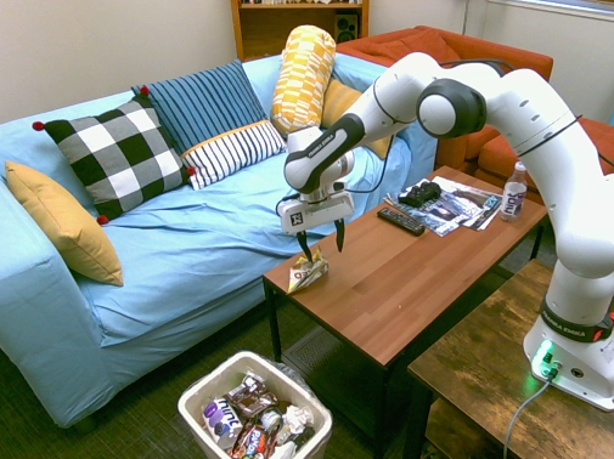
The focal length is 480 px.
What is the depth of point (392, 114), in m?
0.937
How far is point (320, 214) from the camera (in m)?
1.250
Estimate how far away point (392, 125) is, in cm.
95.6
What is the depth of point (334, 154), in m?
0.998
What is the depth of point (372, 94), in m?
0.945
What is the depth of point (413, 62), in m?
0.879
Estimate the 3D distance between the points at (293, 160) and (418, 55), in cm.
35.2
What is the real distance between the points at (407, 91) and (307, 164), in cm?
27.7
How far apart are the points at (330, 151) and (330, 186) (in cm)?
22.8
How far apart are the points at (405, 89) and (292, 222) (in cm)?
48.4
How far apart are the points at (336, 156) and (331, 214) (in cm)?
29.1
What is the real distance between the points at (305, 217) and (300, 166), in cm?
21.5
